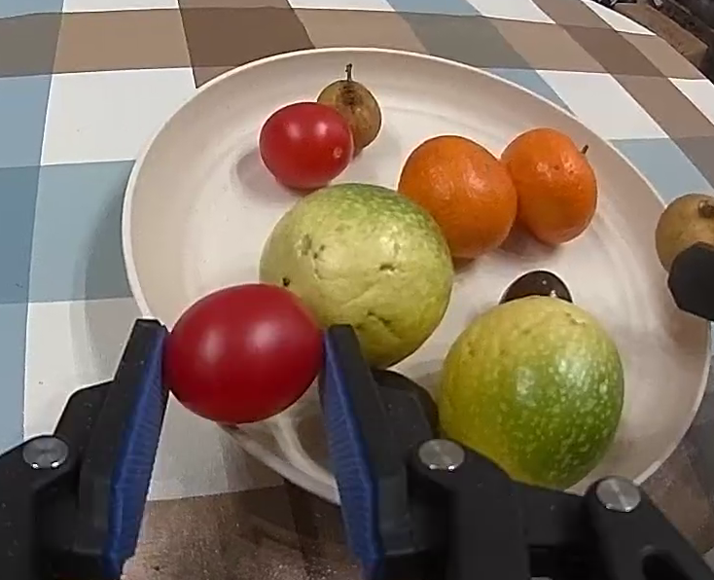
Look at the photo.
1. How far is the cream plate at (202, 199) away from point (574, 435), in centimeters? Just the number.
14
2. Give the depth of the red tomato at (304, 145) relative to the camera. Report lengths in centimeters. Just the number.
19
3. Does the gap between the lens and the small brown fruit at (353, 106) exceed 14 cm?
Yes
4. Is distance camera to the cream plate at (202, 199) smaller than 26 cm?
Yes
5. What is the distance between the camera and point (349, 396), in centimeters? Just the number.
10
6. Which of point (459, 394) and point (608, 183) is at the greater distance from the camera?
point (608, 183)
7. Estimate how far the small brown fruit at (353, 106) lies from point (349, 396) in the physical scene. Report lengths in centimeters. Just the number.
14
